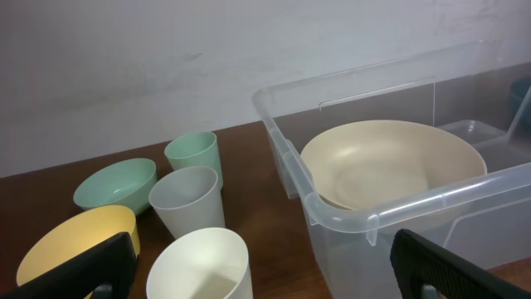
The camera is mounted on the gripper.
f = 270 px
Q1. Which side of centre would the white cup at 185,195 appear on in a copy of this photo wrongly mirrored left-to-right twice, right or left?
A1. left

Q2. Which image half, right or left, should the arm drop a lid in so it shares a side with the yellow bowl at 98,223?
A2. left

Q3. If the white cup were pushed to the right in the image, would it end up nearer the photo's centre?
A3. yes

